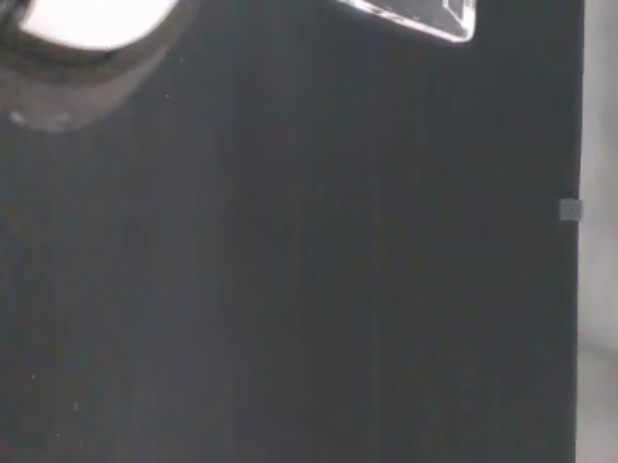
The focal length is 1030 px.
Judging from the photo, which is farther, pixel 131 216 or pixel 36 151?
pixel 131 216

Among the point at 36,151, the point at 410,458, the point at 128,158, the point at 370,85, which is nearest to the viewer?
the point at 36,151

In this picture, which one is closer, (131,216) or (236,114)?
(131,216)

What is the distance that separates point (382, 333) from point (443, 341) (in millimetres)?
75

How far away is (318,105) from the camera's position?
558 mm

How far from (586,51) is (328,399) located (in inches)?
16.68

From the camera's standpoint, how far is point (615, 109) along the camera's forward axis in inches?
33.31

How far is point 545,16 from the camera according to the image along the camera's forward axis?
2.598 feet

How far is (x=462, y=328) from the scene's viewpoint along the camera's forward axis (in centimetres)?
69.8

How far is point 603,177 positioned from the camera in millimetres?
856

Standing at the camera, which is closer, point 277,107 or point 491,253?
point 277,107

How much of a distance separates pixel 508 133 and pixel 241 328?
317 millimetres

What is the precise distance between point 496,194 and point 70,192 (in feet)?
1.278

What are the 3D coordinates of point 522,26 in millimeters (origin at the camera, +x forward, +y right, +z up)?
(760, 151, 147)

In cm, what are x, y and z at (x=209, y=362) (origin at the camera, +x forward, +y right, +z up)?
(48.9, -4.7, -6.2)

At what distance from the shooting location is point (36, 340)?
0.405 m

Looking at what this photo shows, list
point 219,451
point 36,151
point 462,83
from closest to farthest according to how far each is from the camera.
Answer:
point 36,151, point 219,451, point 462,83

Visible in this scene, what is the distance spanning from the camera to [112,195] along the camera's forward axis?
437mm

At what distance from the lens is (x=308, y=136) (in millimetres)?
551

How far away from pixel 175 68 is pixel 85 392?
0.151 meters

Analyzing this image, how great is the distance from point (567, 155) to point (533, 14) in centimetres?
12.2

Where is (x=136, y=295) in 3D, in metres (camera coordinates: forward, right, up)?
(0.449, -0.075, -0.028)

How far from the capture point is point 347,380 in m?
0.586
